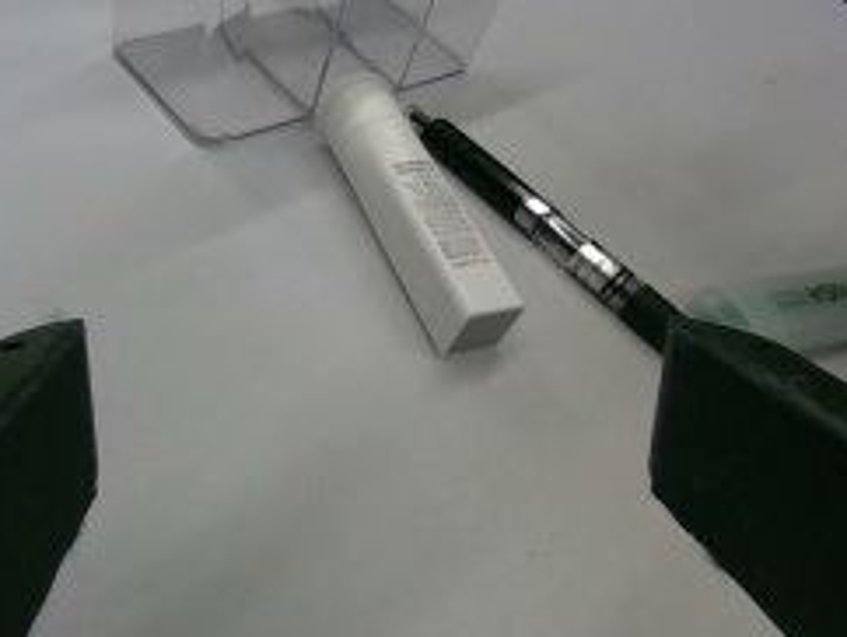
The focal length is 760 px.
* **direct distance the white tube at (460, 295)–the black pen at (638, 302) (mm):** 66
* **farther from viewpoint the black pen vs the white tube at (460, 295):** black pen
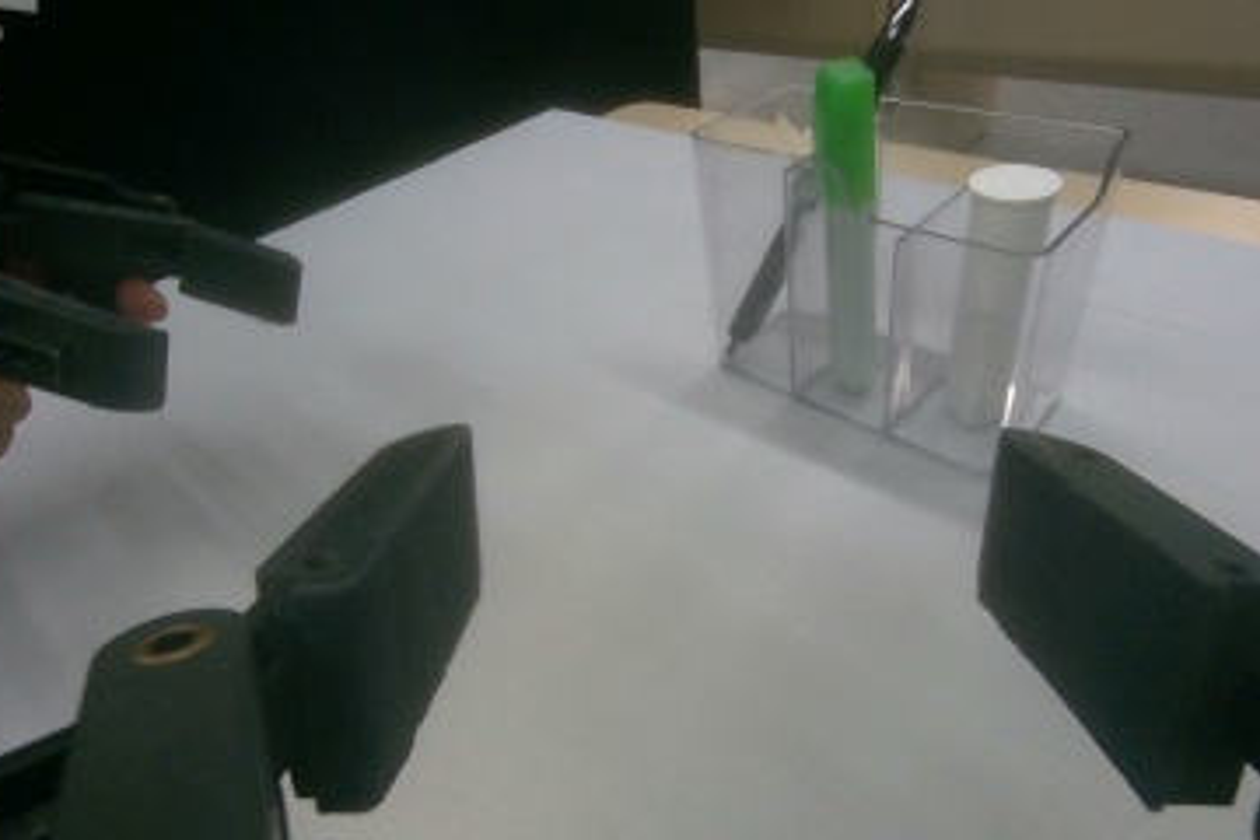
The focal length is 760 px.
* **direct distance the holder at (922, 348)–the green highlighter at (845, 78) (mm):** 89
